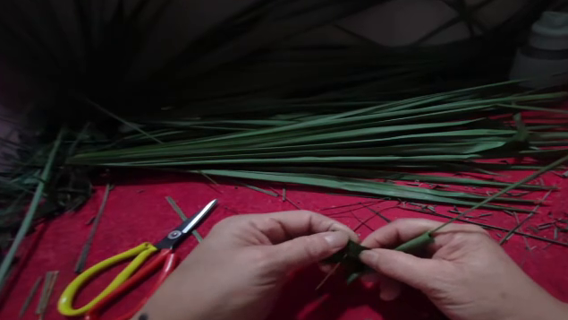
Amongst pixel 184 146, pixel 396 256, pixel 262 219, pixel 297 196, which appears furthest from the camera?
pixel 184 146

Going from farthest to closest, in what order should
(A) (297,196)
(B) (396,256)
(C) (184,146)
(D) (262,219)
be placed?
(C) (184,146) → (A) (297,196) → (D) (262,219) → (B) (396,256)

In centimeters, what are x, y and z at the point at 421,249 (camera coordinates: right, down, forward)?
(7.8, 6.8, 14.4)

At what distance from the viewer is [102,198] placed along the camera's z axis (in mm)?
422

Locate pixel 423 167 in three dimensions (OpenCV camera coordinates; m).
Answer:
(0.144, 0.007, 0.280)

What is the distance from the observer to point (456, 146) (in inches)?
10.78

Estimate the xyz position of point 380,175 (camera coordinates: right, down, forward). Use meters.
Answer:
(0.100, 0.020, 0.294)

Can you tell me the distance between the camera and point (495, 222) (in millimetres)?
201

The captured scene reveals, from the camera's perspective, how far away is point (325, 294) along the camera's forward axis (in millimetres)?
204

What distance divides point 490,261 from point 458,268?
0.017 metres

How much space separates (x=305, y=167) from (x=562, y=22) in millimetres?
363

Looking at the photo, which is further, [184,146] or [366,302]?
[184,146]

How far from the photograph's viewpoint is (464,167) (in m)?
0.264

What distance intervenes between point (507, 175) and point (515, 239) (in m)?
0.097

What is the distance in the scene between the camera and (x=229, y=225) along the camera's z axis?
168 mm

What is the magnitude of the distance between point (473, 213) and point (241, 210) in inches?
9.39

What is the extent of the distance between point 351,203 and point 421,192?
7.3 centimetres

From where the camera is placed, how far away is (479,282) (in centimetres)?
10.8

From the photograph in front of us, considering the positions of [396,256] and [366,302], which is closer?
[396,256]

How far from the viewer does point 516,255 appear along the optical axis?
0.172m

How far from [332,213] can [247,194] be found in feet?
0.358

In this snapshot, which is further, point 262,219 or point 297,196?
point 297,196

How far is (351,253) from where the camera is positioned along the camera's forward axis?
0.172 metres
